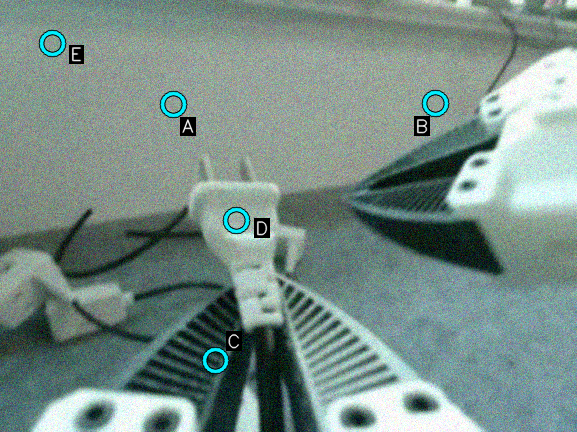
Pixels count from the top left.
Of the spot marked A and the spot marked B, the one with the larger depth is the spot marked B.
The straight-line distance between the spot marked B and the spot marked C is 62.8 cm.
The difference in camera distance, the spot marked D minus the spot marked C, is 3.3 cm.
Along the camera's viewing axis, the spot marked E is 36.6 cm out.
